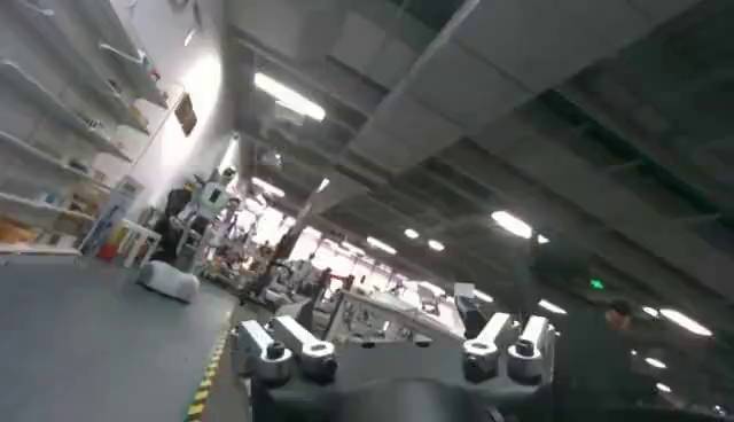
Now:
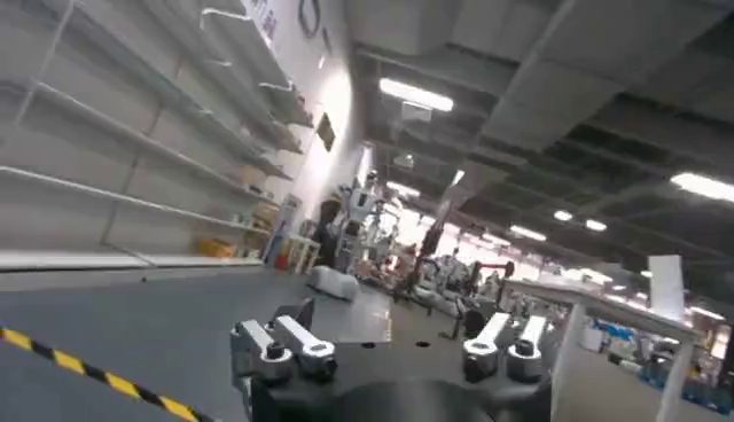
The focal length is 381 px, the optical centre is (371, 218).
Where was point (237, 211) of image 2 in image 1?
[48, 189]
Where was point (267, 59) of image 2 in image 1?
[110, 19]
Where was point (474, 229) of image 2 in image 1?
[334, 236]
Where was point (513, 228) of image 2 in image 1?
[369, 239]
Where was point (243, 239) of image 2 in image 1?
[53, 222]
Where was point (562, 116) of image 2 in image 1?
[417, 146]
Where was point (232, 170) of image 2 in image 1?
[47, 139]
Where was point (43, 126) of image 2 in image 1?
out of view
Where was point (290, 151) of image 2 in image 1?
[134, 129]
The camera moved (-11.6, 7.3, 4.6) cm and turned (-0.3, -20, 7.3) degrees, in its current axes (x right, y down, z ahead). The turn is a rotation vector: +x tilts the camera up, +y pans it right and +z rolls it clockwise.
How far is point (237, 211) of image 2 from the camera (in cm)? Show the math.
In image 1: (48, 189)
Lens distortion: small
Without the rotation = (48, 189) rotated by (0.3, 20, -7.3) degrees = (229, 219)
Disparity in x = 229 - 237 = -8 px, too small to triangulate
Depth by eye ≈ 367.3 cm
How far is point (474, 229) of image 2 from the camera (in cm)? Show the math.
In image 1: (334, 236)
Lens distortion: small
Without the rotation = (334, 236) rotated by (0.3, 20, -7.3) degrees = (471, 230)
Disparity in x = 471 - 474 = -3 px, too small to triangulate
Depth by eye ≈ 823.6 cm
